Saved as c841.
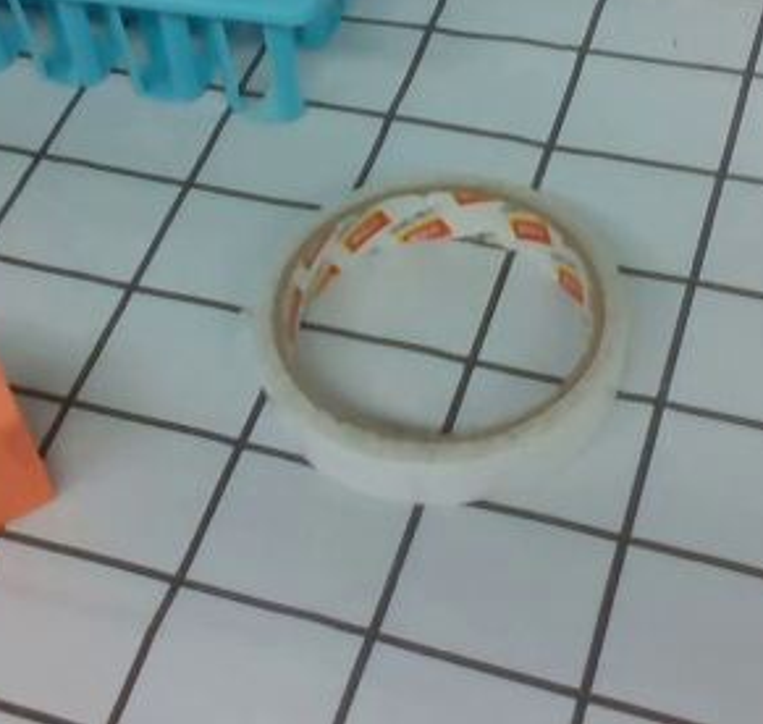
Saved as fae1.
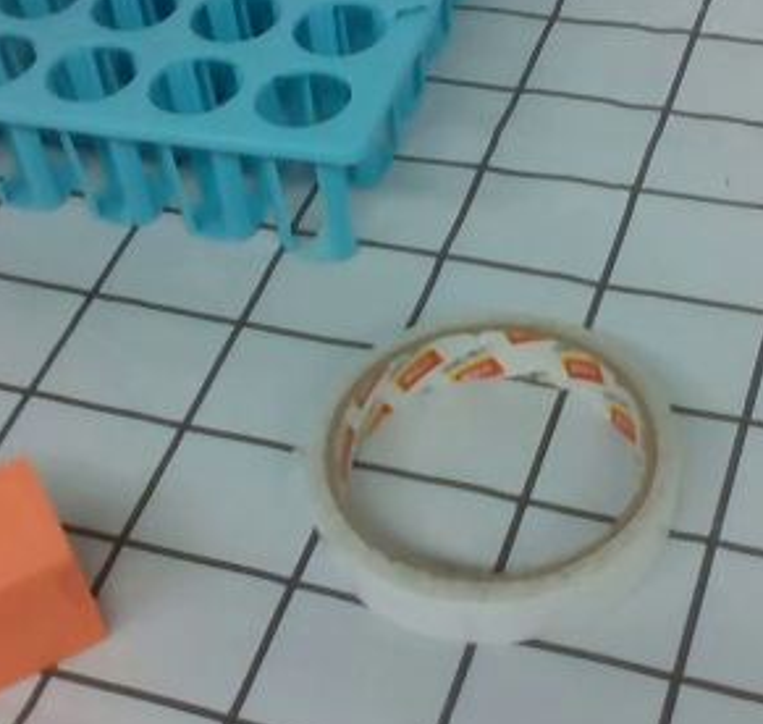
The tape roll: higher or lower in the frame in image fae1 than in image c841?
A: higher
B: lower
B

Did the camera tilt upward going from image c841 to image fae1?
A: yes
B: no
A

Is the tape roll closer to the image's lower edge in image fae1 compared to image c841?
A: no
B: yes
B

